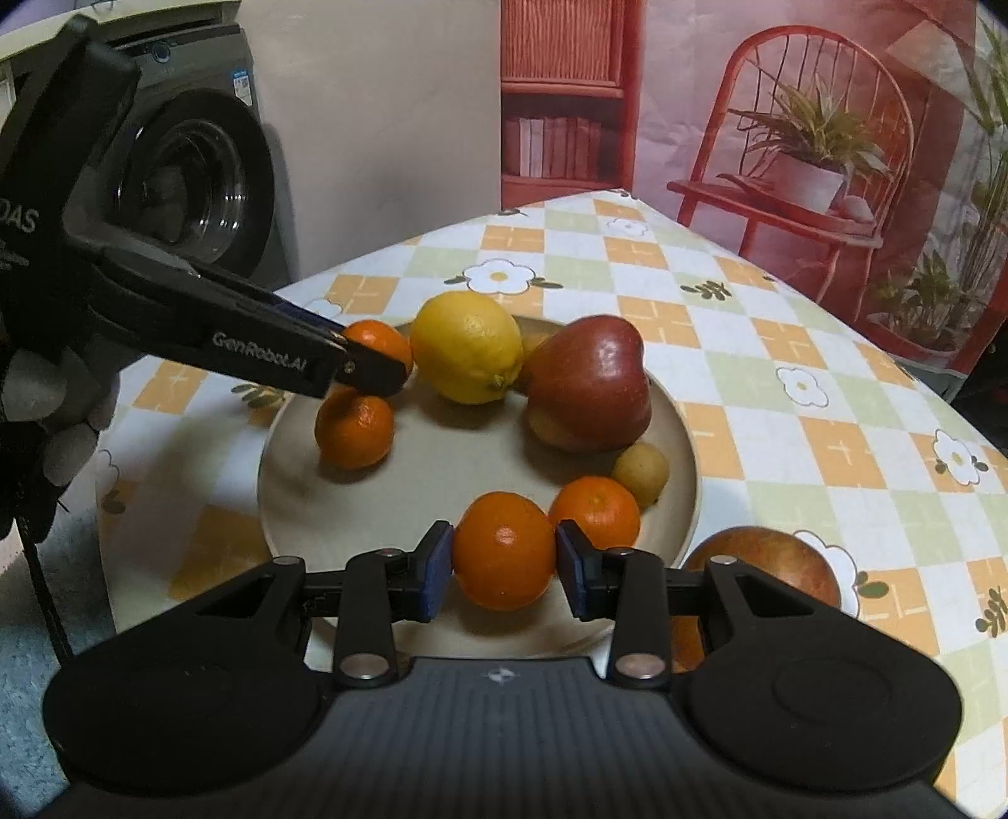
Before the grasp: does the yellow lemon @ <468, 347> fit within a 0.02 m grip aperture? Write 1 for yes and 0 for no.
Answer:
0
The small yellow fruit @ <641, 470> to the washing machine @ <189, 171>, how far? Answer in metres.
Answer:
It's about 1.111 m.
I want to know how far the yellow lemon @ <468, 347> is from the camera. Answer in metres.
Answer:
About 0.209 m from the camera.
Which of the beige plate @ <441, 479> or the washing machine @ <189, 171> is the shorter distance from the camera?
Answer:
I'd say the beige plate.
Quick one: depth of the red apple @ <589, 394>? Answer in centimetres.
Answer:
18.5 cm.
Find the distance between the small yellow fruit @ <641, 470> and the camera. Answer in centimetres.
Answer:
Close to 18.9 cm.
